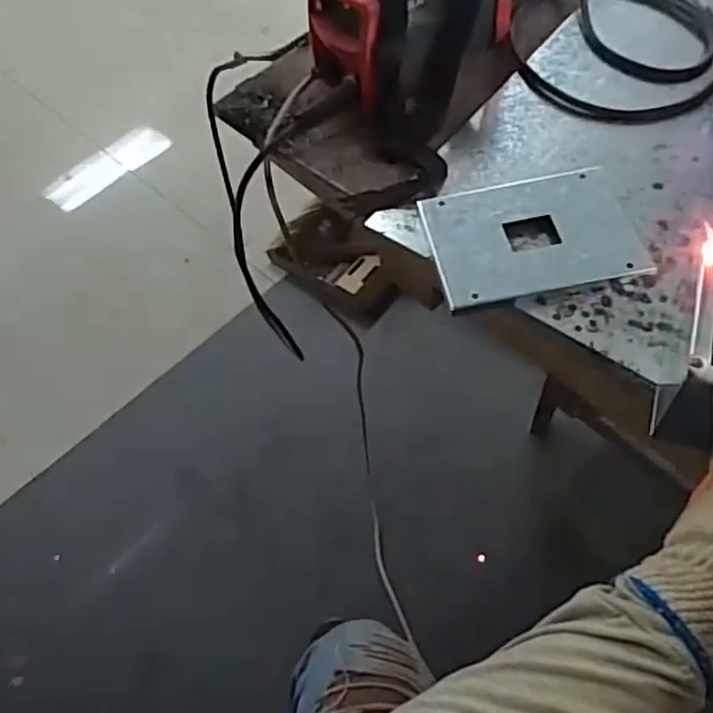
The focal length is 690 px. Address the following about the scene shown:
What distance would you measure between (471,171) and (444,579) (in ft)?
2.349

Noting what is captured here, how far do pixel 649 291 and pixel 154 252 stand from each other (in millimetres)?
1570

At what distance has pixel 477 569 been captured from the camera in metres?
1.146

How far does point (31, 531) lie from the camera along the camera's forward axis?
134.8 cm

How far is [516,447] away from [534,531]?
141 millimetres

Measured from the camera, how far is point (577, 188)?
0.650 metres

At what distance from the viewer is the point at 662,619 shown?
36.9 cm

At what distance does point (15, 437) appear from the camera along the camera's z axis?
154.1 cm

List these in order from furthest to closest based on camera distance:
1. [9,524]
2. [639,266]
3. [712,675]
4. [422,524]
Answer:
[9,524] → [422,524] → [639,266] → [712,675]

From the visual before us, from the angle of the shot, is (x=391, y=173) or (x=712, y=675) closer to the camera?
(x=712, y=675)

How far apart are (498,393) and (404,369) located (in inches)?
6.82

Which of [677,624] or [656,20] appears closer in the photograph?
[677,624]

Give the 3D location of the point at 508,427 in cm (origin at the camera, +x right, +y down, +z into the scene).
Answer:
(26.0, 12.2, 118.0)

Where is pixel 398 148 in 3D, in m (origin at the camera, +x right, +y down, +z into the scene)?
(0.043, -0.210, 0.697)

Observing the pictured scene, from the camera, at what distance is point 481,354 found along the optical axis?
1154 millimetres

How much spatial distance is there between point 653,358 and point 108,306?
149.9cm

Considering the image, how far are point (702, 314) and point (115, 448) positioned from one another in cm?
123.5

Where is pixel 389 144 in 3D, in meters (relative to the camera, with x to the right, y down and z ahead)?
(0.033, -0.214, 0.698)

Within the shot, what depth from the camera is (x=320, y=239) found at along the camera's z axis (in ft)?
5.125

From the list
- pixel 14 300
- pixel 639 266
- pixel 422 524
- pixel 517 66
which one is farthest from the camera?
pixel 14 300

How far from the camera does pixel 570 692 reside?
0.351 metres

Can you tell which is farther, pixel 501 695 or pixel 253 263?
pixel 253 263

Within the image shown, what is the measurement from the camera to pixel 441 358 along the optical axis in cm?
114.6
